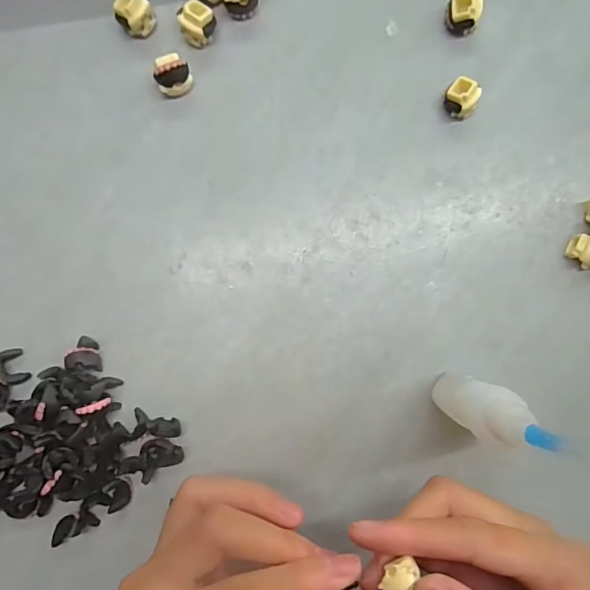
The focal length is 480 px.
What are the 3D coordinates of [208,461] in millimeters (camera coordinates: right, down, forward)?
(-42, 83, 236)

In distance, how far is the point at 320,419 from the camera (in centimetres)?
23.5

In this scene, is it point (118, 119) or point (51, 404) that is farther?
point (118, 119)

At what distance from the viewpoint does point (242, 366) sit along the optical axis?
23.9 cm

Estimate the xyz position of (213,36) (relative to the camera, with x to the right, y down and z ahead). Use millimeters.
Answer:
(-37, -121, 244)

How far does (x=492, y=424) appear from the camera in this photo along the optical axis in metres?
0.177

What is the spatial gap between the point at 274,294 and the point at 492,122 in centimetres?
13.8

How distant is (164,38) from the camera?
246 mm

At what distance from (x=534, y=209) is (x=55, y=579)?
297 mm

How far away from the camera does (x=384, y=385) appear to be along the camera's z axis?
23.5 cm

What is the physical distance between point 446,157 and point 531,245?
0.203 feet

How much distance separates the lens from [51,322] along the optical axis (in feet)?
0.788

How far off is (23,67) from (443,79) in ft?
0.654

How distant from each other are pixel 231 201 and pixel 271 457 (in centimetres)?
12.7

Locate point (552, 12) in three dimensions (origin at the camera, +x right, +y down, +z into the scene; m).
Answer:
(0.129, -0.139, 0.241)

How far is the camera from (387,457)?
0.766ft

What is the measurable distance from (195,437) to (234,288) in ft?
0.247

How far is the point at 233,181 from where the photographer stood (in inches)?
9.51

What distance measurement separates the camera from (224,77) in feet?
0.803
